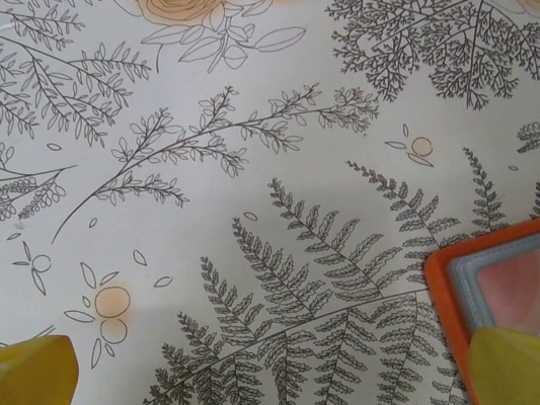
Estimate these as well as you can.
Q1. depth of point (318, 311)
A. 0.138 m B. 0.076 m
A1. A

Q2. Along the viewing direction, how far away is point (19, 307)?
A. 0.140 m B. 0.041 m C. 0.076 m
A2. A

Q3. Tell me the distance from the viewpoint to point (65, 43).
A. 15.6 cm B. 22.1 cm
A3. A

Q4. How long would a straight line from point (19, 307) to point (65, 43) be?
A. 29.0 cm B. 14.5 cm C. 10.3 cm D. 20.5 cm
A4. C

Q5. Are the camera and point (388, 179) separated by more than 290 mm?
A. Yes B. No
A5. B

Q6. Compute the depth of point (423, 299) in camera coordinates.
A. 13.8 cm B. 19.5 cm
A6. A

